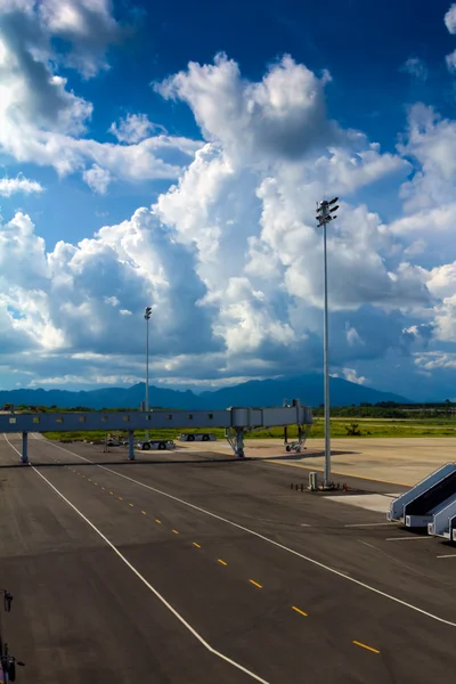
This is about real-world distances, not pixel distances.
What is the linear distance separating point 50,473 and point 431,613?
5610 cm

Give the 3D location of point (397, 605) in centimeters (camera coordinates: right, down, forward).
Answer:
(633, 986, 2369)

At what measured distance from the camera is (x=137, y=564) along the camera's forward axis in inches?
1170

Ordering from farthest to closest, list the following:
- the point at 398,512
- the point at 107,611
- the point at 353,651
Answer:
the point at 398,512 → the point at 107,611 → the point at 353,651

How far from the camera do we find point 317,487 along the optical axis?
56750mm

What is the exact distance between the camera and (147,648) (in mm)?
19391

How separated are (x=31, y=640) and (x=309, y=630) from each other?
29.3 ft

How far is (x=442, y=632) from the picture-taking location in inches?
824

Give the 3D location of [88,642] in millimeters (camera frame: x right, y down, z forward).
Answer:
(-4385, 9432, 19906)

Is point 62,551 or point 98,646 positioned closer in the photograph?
point 98,646

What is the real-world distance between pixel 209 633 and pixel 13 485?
148ft

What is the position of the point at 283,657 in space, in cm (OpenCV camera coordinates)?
(162, 924, 1858)

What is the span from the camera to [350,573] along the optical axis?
2820cm

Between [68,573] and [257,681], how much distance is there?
13.7m

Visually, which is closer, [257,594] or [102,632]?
[102,632]

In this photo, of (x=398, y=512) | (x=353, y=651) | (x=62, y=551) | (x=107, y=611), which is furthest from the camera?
(x=398, y=512)

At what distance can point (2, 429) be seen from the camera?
76188mm

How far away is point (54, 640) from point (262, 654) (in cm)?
668

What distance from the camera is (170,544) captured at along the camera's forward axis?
112 feet

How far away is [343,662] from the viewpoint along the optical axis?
59.6 feet

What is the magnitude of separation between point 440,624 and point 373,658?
14.5ft

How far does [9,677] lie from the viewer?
1412cm
